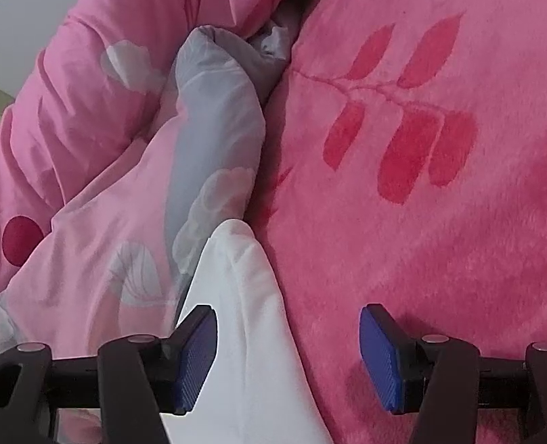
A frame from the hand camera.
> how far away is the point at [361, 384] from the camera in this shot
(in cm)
~17.1 cm
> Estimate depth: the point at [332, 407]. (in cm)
~17.9 cm
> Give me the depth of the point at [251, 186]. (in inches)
~15.2 in
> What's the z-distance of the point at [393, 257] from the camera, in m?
~0.190 m
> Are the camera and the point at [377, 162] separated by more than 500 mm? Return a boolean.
False
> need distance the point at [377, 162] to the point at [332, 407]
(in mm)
~122 mm
